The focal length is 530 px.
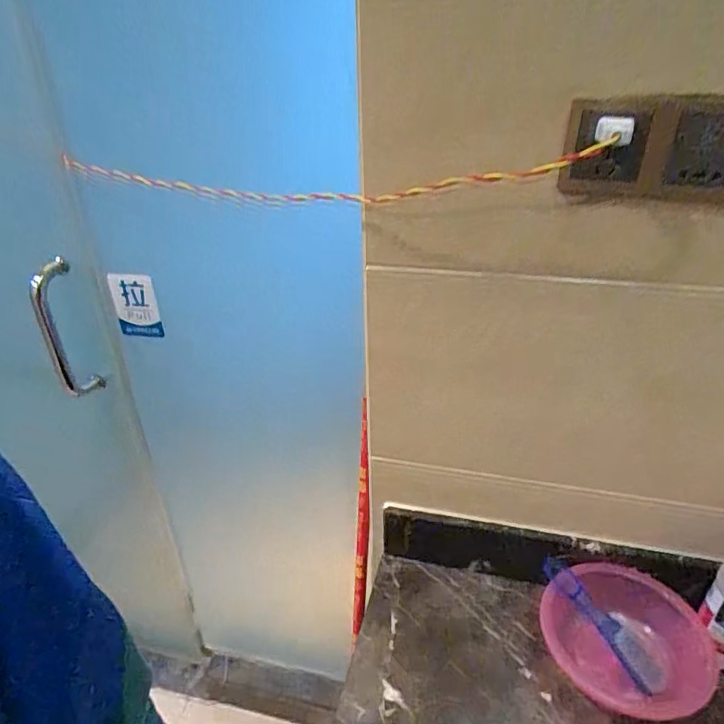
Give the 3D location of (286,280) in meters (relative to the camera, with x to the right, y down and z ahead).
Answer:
(-0.111, -0.119, 0.782)

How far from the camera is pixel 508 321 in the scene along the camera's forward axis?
66.7 centimetres

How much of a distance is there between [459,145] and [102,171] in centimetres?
50.0

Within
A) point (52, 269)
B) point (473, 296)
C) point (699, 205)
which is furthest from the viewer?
point (52, 269)

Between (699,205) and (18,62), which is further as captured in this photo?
(18,62)

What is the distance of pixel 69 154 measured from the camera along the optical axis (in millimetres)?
769

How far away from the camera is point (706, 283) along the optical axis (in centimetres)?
56.4

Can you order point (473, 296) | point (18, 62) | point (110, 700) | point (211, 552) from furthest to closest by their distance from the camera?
point (211, 552) > point (18, 62) > point (473, 296) > point (110, 700)

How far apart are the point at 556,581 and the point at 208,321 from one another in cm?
65.2

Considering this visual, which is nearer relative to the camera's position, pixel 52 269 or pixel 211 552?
pixel 52 269

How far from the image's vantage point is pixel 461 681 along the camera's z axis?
69.0 centimetres

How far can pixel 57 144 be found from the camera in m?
0.776

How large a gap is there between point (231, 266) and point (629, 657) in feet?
2.430

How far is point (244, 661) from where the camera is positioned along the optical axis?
51.00 inches

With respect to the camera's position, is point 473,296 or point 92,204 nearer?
point 473,296

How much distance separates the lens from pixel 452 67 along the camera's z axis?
0.492 metres

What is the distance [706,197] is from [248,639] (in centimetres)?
129.1

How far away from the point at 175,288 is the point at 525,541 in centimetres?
65.8

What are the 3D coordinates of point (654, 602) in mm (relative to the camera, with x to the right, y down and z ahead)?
(384, 316, 700)

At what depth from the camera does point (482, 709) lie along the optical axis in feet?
2.167

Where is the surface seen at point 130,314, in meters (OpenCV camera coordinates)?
(-0.386, -0.079, 0.888)

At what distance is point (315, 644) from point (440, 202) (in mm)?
1100

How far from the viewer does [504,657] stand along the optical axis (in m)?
0.718
